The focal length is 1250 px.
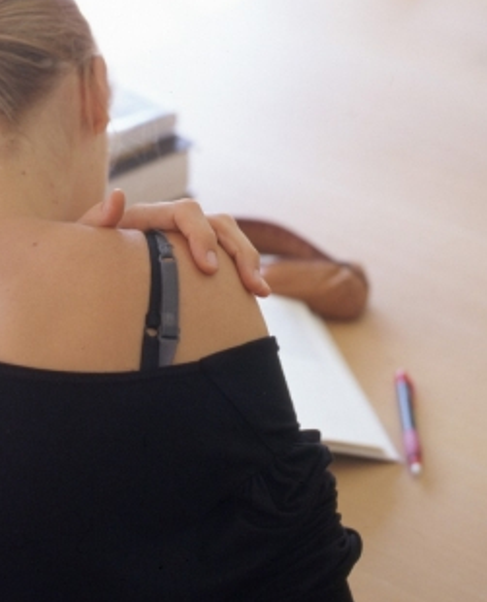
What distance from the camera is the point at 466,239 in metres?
1.43

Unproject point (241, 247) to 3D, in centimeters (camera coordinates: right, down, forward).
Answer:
(0, -4, 91)

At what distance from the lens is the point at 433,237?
4.71ft

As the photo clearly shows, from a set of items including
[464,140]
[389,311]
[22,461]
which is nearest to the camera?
[22,461]

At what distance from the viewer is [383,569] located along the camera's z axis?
1041mm

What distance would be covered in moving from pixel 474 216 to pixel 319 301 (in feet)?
0.90

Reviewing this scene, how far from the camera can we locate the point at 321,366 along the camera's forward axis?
4.02 ft

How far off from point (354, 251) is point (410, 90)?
0.40m

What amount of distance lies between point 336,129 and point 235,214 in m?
0.28

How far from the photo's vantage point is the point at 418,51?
1.81m

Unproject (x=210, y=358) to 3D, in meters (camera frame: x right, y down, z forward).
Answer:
(-0.02, 0.04, 0.82)

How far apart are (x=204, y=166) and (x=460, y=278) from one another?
1.17 feet

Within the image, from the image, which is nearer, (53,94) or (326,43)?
(53,94)

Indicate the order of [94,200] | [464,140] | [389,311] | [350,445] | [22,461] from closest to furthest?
[22,461], [94,200], [350,445], [389,311], [464,140]

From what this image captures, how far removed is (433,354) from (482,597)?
307 millimetres

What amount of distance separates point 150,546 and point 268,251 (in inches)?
22.8

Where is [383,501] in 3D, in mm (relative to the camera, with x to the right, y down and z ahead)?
(120, 173, 1102)

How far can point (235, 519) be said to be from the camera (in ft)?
2.73

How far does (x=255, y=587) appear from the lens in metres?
0.85

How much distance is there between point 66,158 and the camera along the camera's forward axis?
886 mm

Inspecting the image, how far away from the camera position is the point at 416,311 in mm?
1331

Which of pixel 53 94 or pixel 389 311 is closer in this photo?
pixel 53 94

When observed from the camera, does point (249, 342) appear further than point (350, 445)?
No
